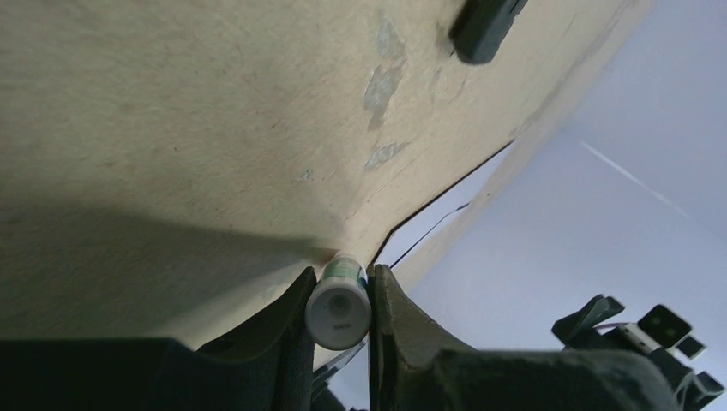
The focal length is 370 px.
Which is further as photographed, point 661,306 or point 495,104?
point 661,306

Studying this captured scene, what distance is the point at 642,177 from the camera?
853 millimetres

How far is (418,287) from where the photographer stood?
0.906 metres

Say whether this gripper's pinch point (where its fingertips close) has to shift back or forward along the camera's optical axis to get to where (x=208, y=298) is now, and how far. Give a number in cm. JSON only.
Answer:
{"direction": "back", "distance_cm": 3.4}

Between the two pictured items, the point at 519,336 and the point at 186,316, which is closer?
the point at 186,316

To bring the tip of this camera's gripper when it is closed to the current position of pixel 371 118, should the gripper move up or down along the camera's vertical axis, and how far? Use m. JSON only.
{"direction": "up", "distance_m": 0.052}

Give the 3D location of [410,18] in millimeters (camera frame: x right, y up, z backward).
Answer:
(10, 47, -91)

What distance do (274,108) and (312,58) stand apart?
0.042 feet

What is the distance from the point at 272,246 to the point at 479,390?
0.331 ft

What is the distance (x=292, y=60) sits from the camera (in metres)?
0.071

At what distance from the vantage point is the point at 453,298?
88.8cm

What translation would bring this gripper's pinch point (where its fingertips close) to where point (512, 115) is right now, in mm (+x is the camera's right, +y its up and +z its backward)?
(117, 96, -132)

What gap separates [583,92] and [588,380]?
74.9 centimetres

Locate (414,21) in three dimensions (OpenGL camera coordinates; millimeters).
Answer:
(11, 48, -93)

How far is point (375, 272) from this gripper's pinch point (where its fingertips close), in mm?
18

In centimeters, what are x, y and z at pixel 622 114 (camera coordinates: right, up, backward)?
(50.8, 18.9, -73.0)

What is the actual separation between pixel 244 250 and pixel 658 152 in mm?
903

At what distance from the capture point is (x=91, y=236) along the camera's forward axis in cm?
6.4

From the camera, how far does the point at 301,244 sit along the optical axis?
14.1 cm

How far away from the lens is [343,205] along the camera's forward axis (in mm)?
145

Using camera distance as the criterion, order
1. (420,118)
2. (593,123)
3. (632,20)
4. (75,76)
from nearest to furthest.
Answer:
(75,76) → (420,118) → (632,20) → (593,123)

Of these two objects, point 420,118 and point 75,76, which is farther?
point 420,118

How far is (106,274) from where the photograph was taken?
73 millimetres

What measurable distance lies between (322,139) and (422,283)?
0.843 m

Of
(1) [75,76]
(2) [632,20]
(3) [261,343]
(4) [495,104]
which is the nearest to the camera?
(1) [75,76]

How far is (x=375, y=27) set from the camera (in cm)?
8.3

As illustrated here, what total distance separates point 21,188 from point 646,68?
0.782 meters
